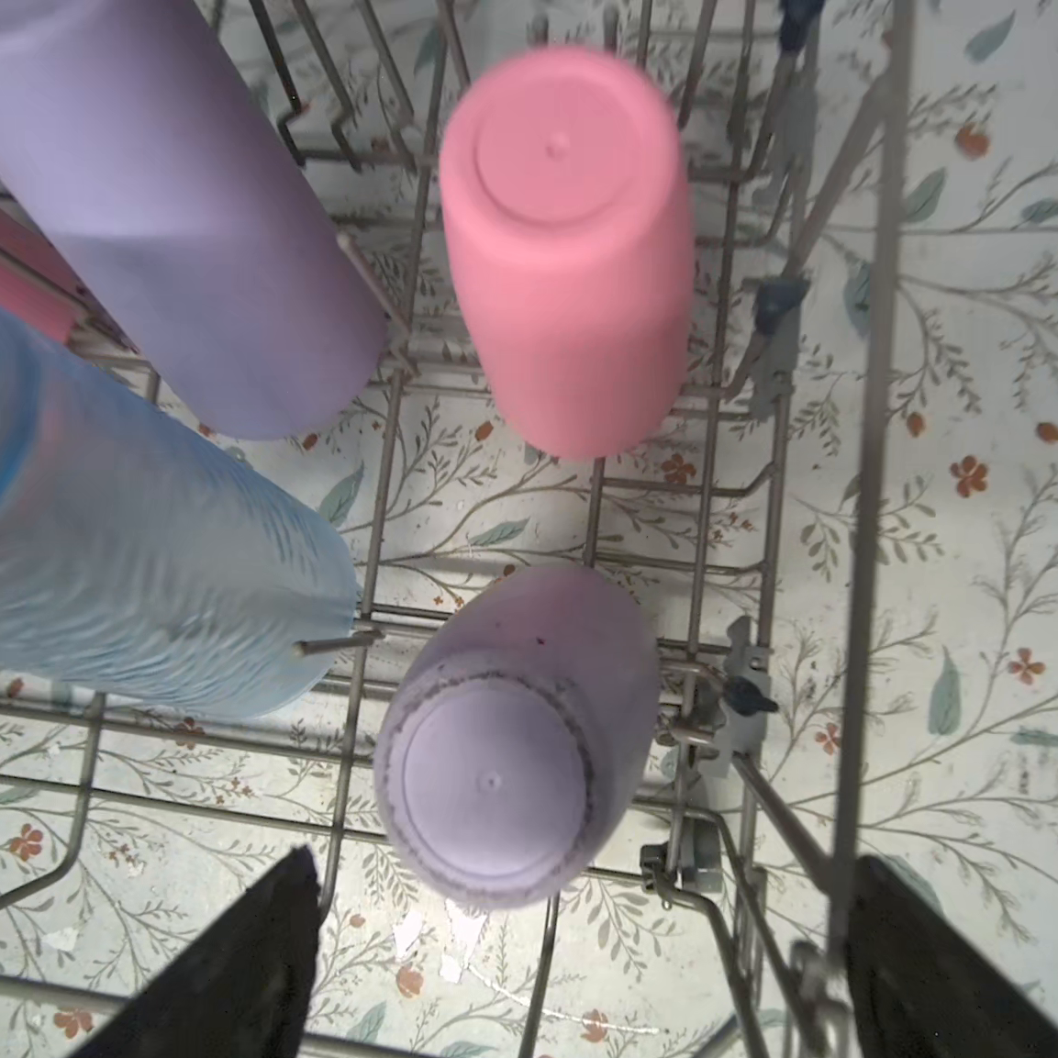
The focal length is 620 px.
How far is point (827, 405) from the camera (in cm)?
28.2
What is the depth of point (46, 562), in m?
0.127
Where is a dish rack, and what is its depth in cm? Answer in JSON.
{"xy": [689, 877], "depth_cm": 22.9}
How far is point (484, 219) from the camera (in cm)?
14.5
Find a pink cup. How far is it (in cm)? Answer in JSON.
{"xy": [567, 200], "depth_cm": 14.4}
